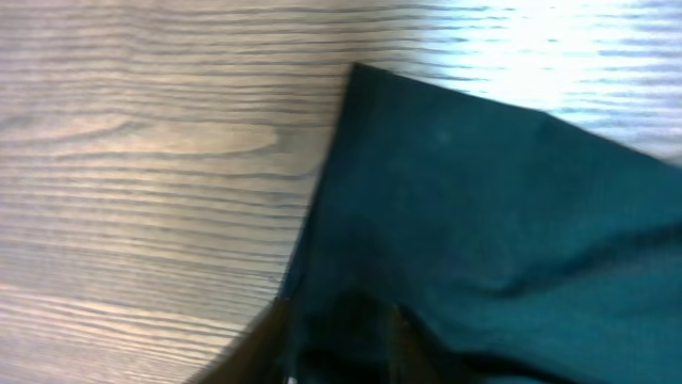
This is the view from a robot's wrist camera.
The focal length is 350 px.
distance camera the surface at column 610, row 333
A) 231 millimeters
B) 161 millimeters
B
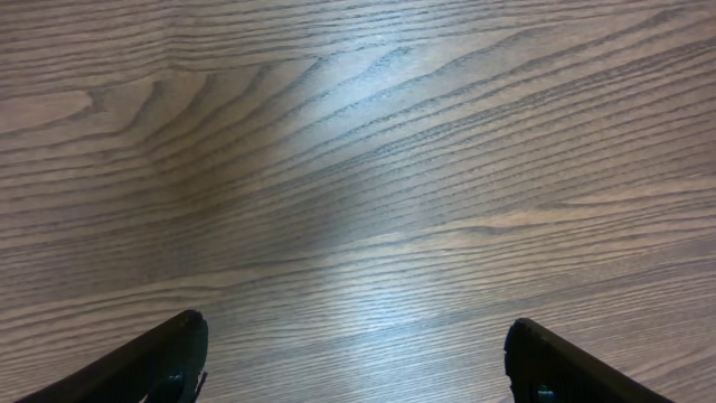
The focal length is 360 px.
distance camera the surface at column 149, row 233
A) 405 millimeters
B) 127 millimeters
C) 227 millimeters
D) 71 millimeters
C
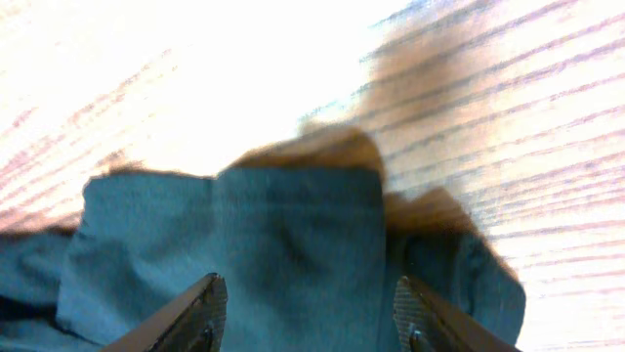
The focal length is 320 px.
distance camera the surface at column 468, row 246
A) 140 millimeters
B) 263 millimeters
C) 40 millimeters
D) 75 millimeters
A
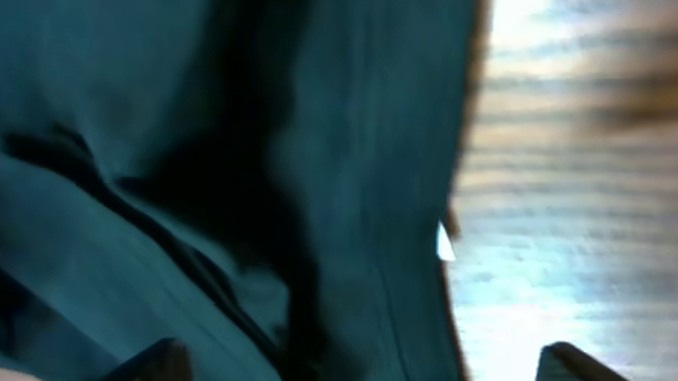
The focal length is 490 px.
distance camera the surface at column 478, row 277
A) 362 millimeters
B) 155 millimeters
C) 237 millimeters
B
